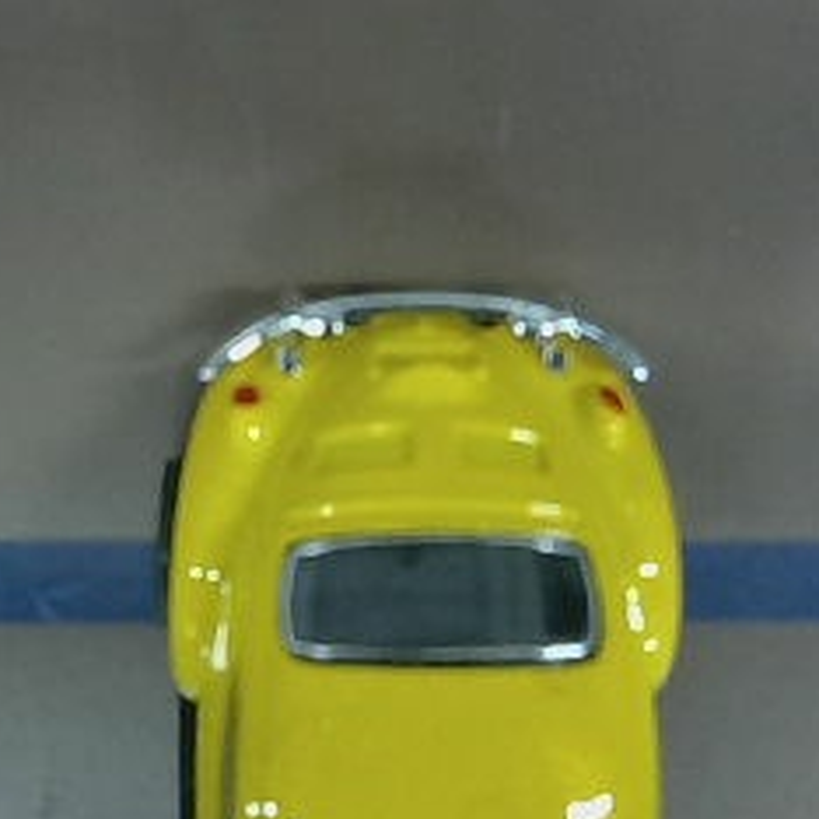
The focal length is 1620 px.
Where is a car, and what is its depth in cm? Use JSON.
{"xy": [425, 582], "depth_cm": 13.2}
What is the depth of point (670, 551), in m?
0.139
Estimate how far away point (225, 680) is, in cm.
13.6
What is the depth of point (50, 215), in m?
0.153
